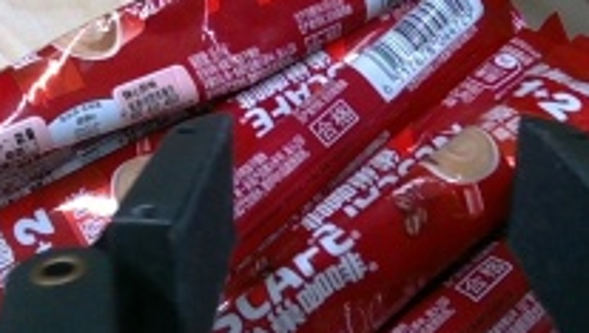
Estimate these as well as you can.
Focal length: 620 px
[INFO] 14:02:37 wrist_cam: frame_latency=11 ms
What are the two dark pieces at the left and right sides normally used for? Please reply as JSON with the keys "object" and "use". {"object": "gripper jaws", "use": "grasping and holding items"}
For the spot at (342, 66) and the red coffee stick at (394, 231), whose distance to the camera is larger? The spot at (342, 66).
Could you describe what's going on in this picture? Several shiny red packets with white lettering lie in an overlapping pile, filling most of the view. Two dark gripper jaws reach in from the left and right, positioned over the packets. A bit of pale surface shows at the top corners.
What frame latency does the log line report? 11 ms
